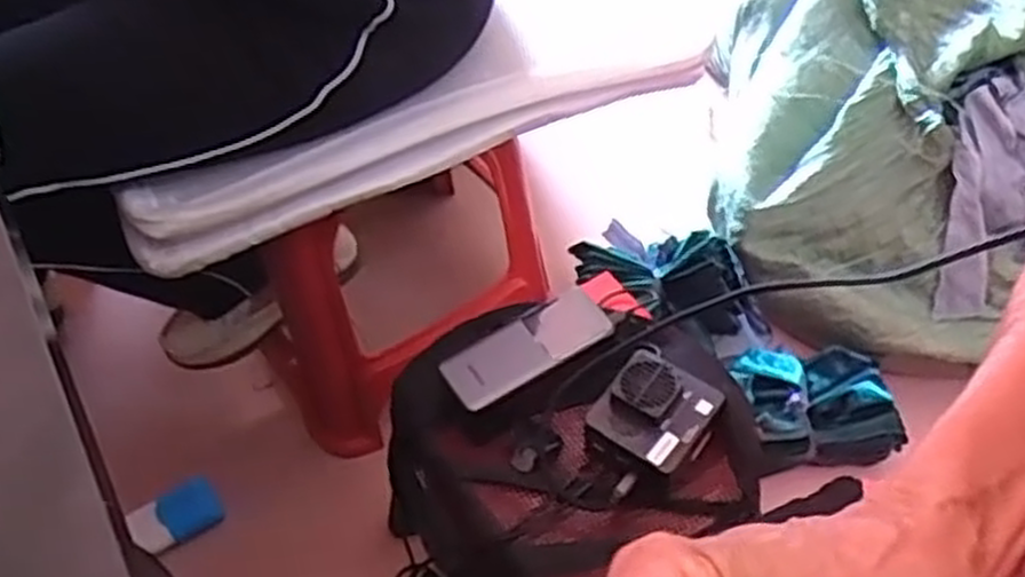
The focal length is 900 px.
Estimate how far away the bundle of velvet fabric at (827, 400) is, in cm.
101.5
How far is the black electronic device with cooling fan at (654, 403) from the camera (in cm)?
64.0
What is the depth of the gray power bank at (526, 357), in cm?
67.8
